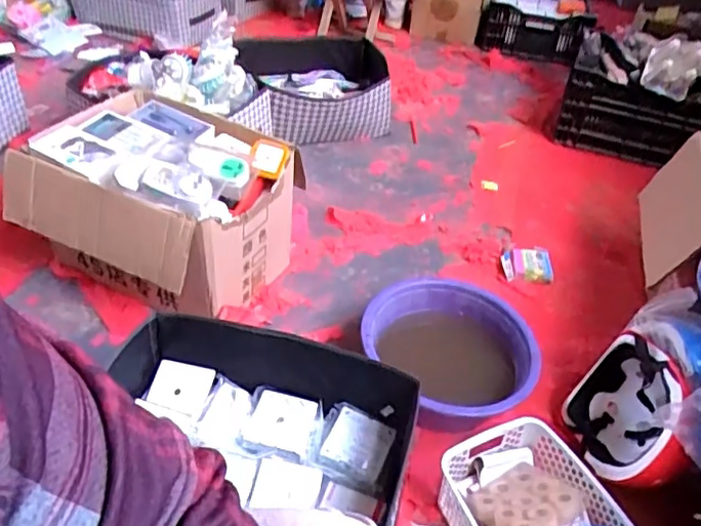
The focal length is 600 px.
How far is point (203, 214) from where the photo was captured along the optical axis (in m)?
0.955

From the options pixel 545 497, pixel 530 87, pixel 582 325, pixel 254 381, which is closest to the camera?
pixel 545 497

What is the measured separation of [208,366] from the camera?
3.019ft

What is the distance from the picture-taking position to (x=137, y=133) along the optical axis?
1.088 meters

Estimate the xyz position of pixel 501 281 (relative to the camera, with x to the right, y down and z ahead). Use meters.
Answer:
(0.324, 0.040, 1.278)

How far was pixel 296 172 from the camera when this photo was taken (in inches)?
47.86

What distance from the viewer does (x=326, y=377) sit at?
877 mm

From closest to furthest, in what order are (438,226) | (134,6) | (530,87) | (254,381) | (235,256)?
(254,381) → (235,256) → (438,226) → (530,87) → (134,6)

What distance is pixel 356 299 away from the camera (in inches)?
47.90

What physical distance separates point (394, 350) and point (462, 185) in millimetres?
642

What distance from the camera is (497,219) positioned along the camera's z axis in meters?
1.504

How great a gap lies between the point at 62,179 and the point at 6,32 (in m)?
1.748

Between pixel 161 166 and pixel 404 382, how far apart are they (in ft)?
1.701

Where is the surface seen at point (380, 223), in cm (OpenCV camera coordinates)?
(7.0, -9.3, 139.1)

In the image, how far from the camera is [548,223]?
5.236ft

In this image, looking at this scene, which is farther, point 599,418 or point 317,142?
point 317,142

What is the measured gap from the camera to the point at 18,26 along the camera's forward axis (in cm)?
232.6

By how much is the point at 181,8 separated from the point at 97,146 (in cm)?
146.8

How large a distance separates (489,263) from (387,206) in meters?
0.274

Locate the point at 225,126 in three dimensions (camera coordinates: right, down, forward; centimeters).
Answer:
(-24.2, -26.5, 117.4)

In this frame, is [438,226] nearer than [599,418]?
No

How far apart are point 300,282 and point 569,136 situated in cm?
93.5

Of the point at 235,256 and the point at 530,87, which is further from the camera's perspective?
the point at 530,87
